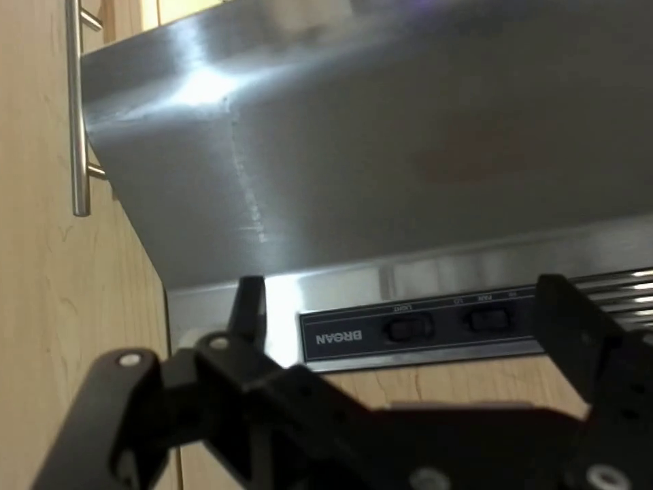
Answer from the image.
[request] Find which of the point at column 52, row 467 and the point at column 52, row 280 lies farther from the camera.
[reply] the point at column 52, row 280
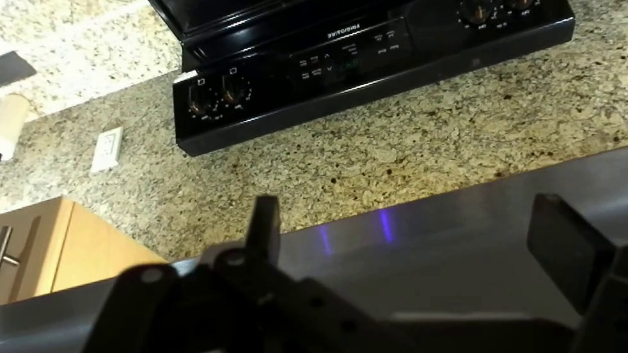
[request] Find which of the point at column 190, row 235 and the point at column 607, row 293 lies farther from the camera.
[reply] the point at column 190, row 235
